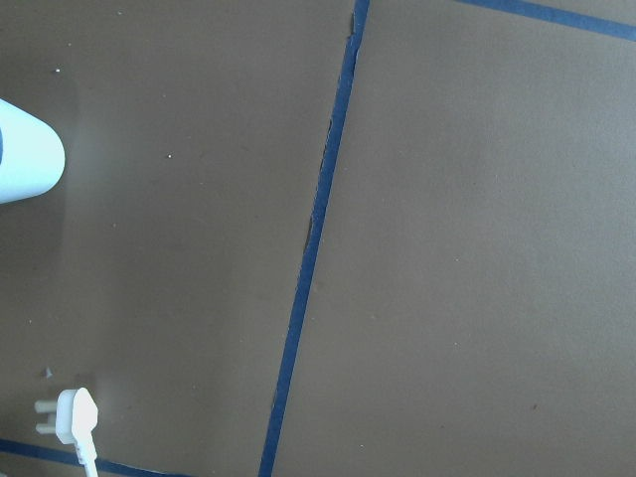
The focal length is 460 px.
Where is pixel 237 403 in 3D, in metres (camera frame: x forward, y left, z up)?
(0.349, 0.063, -0.127)

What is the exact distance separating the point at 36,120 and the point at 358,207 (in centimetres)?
22.9

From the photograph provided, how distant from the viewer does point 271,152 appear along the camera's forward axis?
0.335 m

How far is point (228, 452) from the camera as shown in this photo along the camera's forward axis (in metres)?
0.352

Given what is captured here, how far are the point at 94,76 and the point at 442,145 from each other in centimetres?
25.6

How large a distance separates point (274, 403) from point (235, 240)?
128mm

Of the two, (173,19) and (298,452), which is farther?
(298,452)

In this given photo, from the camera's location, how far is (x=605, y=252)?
0.343 meters

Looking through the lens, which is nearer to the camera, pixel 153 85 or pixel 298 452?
pixel 153 85

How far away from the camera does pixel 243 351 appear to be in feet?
1.136

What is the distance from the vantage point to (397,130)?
1.097 feet

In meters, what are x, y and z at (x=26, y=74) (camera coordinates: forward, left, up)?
(0.329, 0.210, 0.117)

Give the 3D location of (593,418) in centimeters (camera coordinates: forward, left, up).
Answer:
(35.3, -21.2, -14.0)

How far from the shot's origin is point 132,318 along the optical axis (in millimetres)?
343

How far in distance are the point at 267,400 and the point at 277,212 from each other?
144 mm

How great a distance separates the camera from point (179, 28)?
0.327m

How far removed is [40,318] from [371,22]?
0.326 meters

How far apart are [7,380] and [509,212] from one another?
39.7 centimetres

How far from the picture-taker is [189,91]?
0.331 metres

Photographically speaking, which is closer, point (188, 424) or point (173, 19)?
point (173, 19)

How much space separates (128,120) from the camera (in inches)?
13.07
